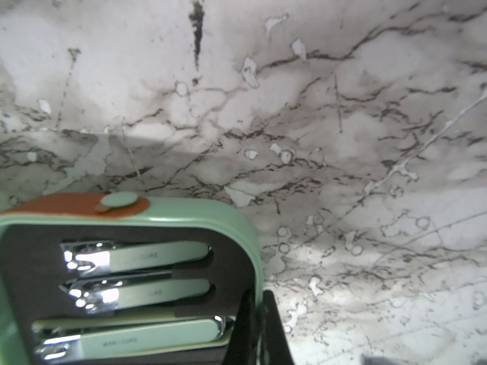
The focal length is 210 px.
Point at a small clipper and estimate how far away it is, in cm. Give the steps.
Location: (95, 258)
Edge pixels: (65, 260), (209, 250)
Span in the image = √((209 − 65)² + (260 − 250)²) = 144 px
Real span ≈ 5.1 cm
Distance from the camera = focal length × real span ÷ span in the image = 210 × 5.1 ÷ 144 = 7.4 cm
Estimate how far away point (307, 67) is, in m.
0.078
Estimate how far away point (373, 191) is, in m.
0.090
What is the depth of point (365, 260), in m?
0.100
